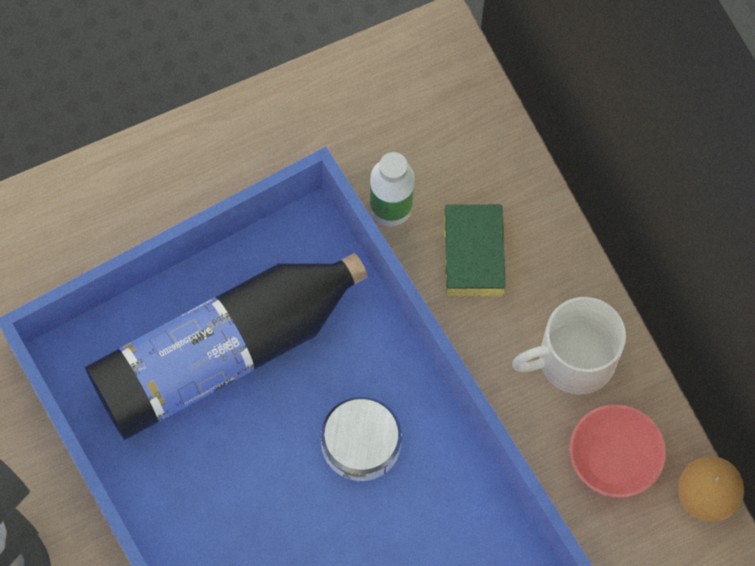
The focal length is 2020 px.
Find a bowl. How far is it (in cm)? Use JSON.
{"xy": [617, 451], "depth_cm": 216.0}
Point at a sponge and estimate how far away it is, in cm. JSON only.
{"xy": [474, 250], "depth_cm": 221.4}
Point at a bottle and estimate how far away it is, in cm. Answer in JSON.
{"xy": [219, 341], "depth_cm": 210.8}
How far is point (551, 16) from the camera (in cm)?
222.2
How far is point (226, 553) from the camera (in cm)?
211.5
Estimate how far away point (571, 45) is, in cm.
219.8
